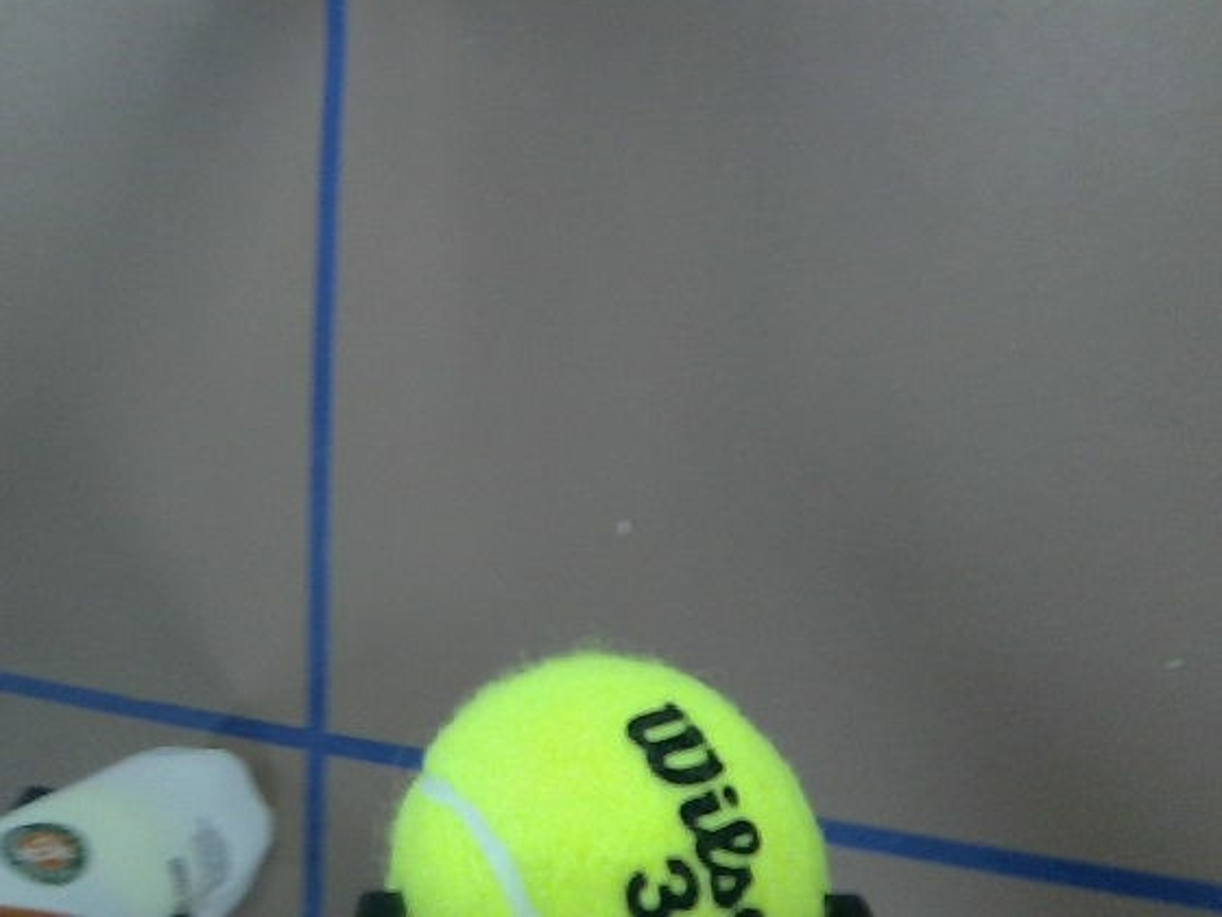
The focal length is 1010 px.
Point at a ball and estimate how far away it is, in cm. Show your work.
Location: (598, 787)
Edges: (415, 783), (797, 783)
Apparent span = 797 − 415 = 382 px
True span ≈ 5.9 cm
Depth = focal length × true span ÷ apparent span = 1010 × 5.9 ÷ 382 = 15.6 cm
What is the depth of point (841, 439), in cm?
39.3
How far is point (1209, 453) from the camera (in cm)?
35.4
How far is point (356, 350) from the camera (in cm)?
45.7
